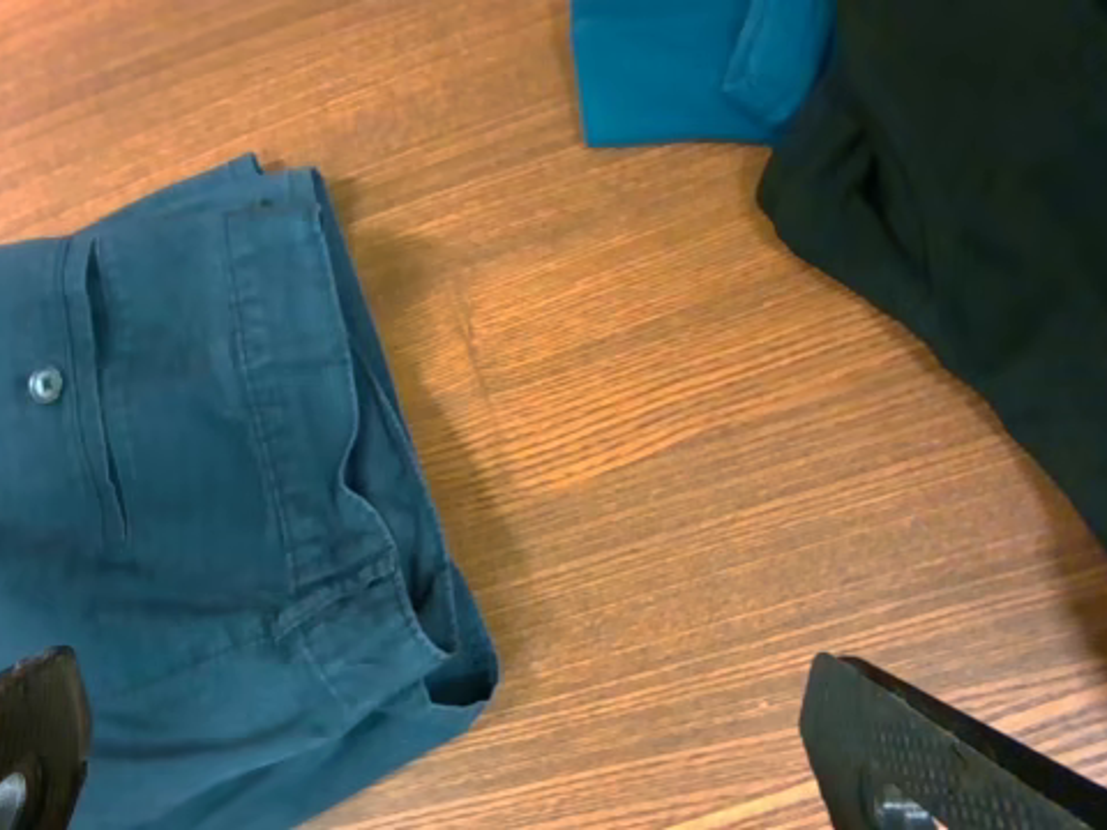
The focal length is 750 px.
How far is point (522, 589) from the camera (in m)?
0.275
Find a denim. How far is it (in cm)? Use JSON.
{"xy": [174, 522], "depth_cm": 26.5}
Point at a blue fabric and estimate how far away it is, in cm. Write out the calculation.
Position in the image: (695, 68)
Edges: (577, 73), (815, 73)
Span in the image = 815 - 577 = 238 px
Real span ~ 9.7 cm
Depth = focal length * real span / span in the image = 750 * 9.7 / 238 = 30.6 cm
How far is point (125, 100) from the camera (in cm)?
38.4
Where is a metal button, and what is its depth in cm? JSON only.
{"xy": [44, 381], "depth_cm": 28.0}
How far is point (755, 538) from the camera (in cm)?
26.6
